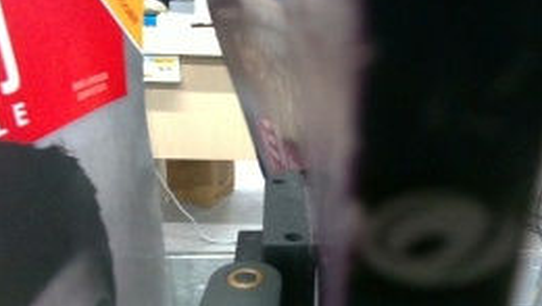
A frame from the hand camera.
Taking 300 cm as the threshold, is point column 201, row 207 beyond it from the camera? Nope
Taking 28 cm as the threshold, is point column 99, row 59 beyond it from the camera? Nope
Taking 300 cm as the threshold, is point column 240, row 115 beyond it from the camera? Nope
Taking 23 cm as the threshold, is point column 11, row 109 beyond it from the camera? Nope
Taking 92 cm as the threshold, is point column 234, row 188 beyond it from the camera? Yep
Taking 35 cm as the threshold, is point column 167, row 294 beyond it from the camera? Nope
